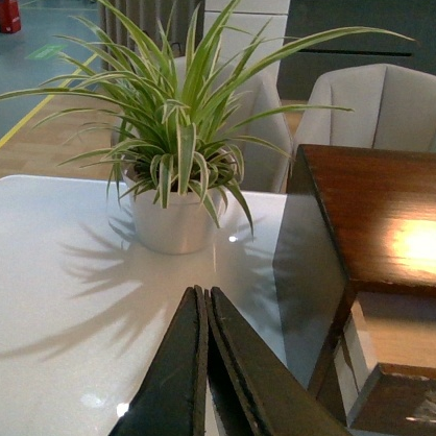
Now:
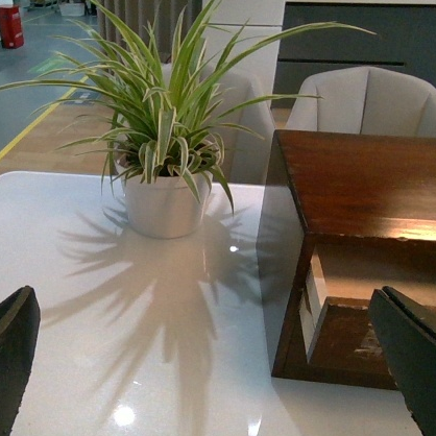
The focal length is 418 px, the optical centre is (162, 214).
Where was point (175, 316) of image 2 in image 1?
hidden
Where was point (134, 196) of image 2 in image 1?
[143, 211]
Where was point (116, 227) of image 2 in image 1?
[122, 241]
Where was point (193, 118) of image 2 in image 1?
[208, 127]
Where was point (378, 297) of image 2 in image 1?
on the gripper
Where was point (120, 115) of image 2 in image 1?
[129, 123]
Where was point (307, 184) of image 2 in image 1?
[342, 214]
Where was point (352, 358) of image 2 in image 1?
[400, 424]
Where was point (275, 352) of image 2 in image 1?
hidden
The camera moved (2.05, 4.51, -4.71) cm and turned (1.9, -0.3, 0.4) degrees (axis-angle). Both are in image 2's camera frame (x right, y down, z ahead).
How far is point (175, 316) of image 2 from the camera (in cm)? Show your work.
In image 1: hidden, so can't triangulate
Depth by eye: about 57.2 cm
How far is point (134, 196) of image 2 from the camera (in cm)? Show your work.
In image 1: (143, 211)
Lens distortion: small
Without the rotation = (143, 211) rotated by (-1.9, 0.3, -0.4) degrees = (145, 225)
Shift in y = 225 - 196 = 29 px
Pixels from centre = 225 - 214 = 11 px
Depth = (focal length * move down - pixels from centre * move ahead) / shift = (418 * 4.51 - 11 * (-4.71)) / 29 = (1885.18 - (-51.81)) / 29 = 1936.99 / 29 = 66.8 cm
